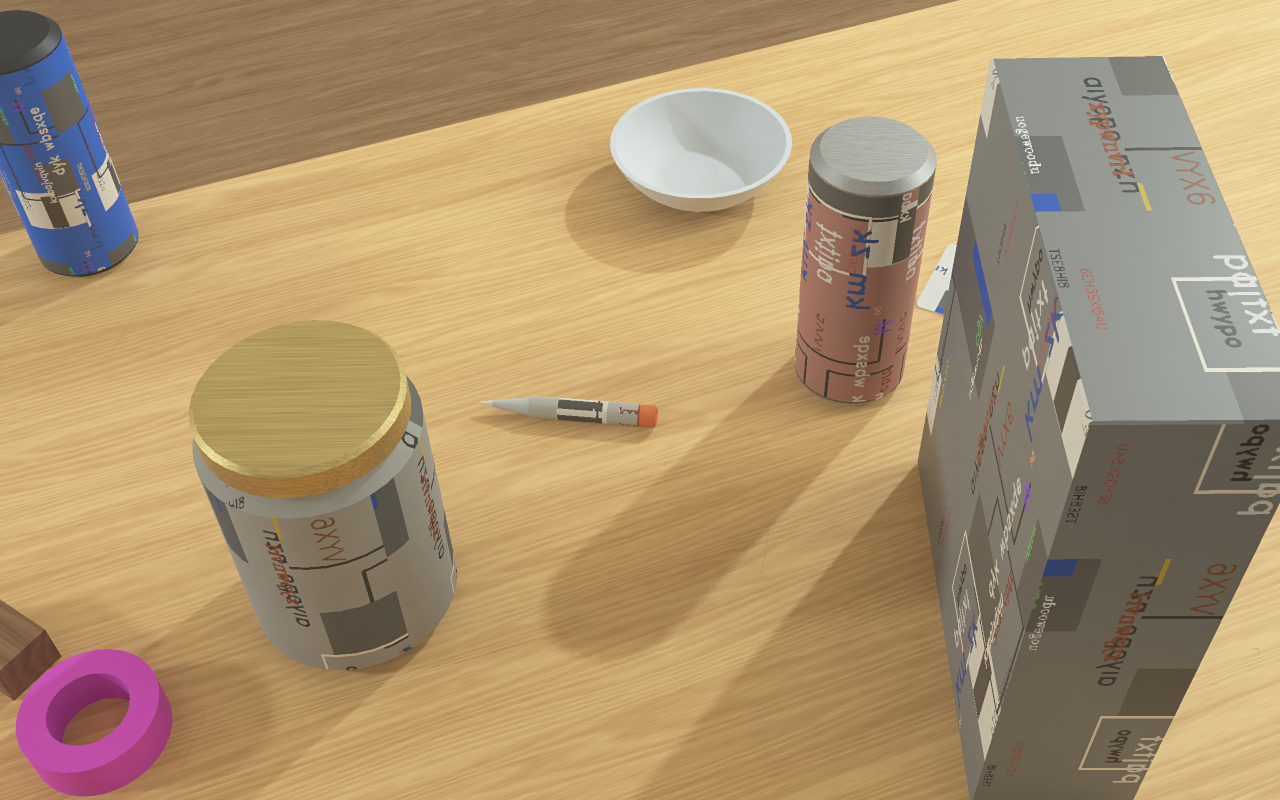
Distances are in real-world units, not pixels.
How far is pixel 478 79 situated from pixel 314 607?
2040mm

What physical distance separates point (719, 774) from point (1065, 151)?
264mm

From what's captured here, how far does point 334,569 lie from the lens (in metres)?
0.514

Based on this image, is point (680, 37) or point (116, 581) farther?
point (680, 37)

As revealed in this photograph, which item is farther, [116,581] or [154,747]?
[116,581]

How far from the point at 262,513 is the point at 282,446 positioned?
2.6 cm

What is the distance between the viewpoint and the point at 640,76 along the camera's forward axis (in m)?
2.450

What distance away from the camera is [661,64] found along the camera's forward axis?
247.3cm

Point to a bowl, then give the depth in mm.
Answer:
(701, 148), 796 mm

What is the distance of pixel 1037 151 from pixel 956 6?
495mm

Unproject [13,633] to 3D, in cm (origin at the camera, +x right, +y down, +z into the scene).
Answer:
(-25.5, 9.5, 56.3)

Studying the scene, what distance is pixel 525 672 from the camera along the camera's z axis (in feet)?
1.860

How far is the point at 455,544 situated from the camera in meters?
0.613

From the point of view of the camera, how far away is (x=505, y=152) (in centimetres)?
80.6

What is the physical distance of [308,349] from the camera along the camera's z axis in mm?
519

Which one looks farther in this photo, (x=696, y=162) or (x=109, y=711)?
(x=696, y=162)

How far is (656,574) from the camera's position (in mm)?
598

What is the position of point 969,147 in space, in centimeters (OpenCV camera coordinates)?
(19.0, -14.5, 79.6)
